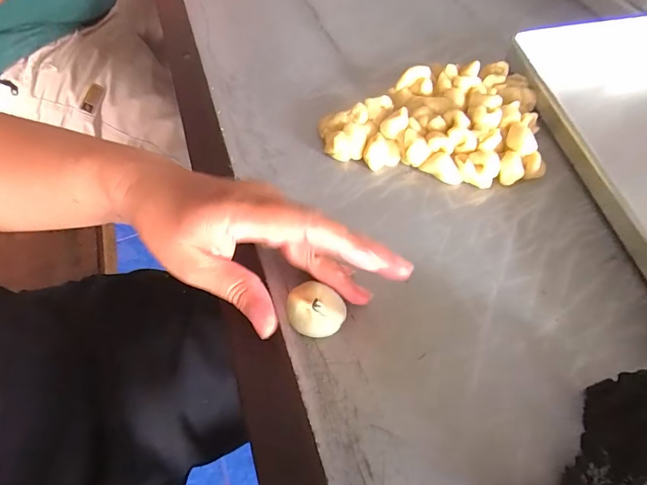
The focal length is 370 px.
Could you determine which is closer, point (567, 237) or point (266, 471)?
point (266, 471)

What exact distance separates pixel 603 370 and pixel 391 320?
0.443ft

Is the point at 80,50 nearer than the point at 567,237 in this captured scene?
No

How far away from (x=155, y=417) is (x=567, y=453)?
0.322 m

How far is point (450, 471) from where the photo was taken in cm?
21.3

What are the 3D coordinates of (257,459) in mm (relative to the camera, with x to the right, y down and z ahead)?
(-38, 125, 215)

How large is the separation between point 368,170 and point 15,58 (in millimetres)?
628

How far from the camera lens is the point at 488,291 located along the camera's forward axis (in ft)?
0.892

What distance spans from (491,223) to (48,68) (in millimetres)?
707

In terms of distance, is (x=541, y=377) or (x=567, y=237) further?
(x=567, y=237)

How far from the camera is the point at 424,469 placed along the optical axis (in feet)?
0.703

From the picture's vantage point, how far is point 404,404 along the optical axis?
0.763ft

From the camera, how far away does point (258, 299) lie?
0.220m

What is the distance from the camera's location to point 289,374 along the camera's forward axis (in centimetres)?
24.4

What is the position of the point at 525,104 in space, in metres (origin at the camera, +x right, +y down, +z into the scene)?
(0.196, -0.134, 0.364)

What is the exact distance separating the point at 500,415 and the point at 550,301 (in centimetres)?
9.2

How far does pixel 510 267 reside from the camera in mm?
282

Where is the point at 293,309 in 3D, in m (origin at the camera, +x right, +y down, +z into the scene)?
(-0.019, 0.044, 0.245)

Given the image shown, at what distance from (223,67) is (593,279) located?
0.410 m

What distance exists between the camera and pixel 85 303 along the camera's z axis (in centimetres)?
35.4

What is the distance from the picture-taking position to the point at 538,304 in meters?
0.266

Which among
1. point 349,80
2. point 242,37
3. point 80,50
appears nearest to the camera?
point 349,80

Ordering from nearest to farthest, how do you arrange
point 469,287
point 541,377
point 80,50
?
point 541,377, point 469,287, point 80,50
